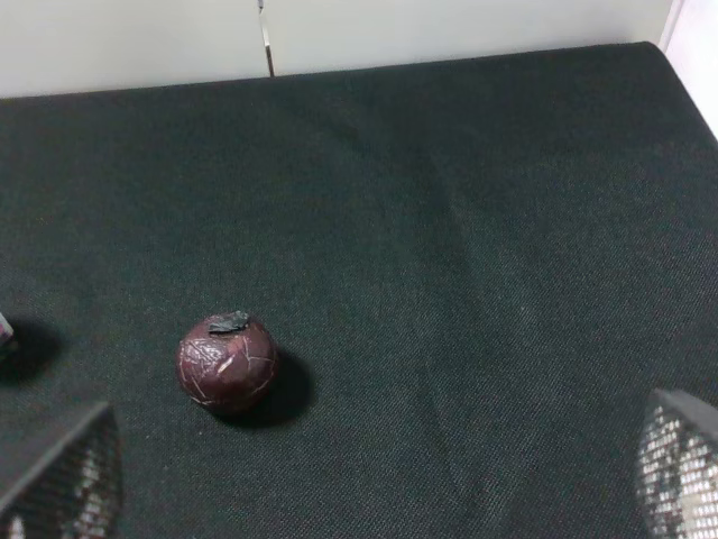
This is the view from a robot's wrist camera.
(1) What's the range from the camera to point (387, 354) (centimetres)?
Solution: 37.7 centimetres
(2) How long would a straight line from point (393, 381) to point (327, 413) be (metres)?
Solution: 0.040 metres
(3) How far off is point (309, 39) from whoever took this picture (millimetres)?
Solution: 545 millimetres
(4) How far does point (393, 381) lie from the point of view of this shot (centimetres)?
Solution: 36.5 centimetres
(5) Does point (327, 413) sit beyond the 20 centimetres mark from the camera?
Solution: yes
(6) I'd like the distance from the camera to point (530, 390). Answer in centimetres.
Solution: 36.2 centimetres
